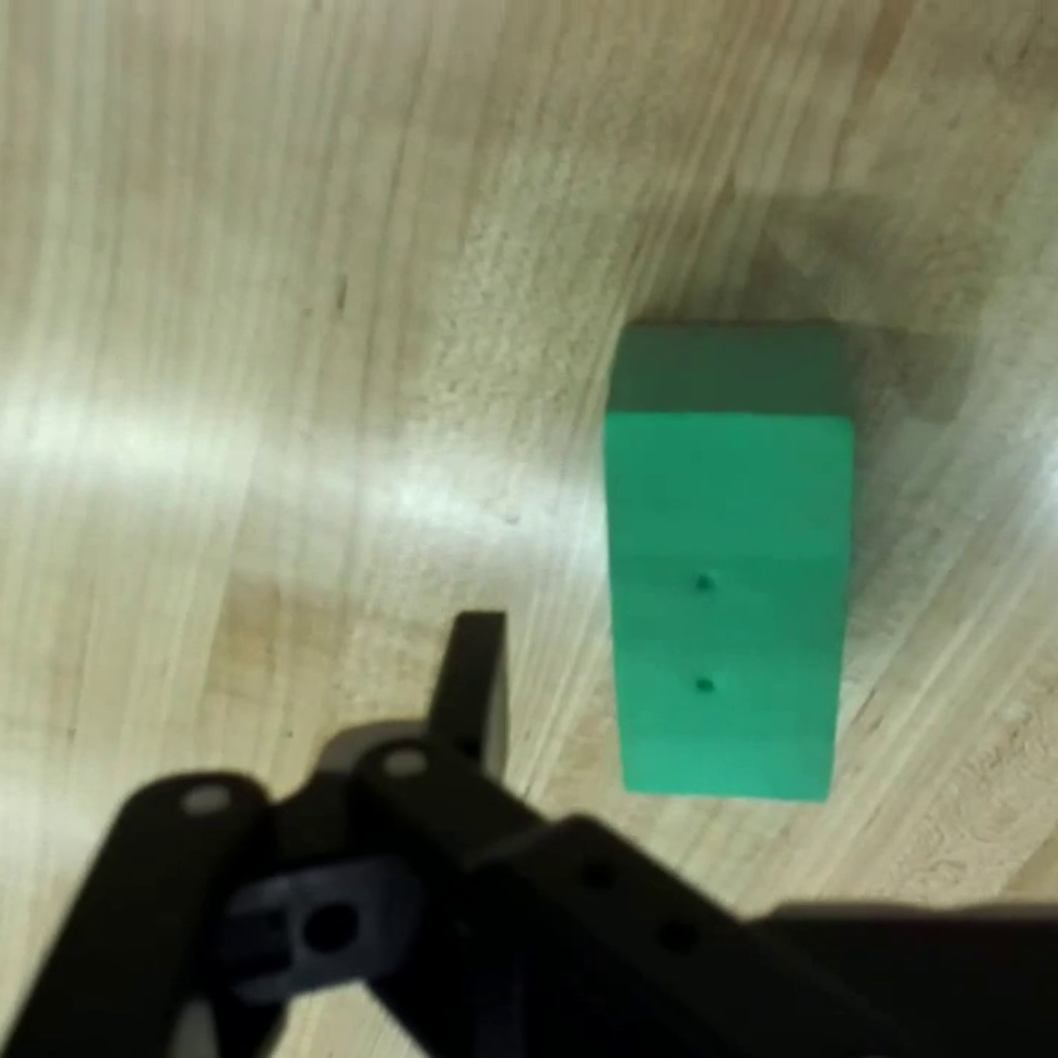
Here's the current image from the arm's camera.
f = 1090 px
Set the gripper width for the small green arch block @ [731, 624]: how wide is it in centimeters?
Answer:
around 3.7 centimetres
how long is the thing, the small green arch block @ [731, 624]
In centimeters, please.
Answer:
around 8.2 centimetres
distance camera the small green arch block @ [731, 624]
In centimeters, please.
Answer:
around 17.7 centimetres
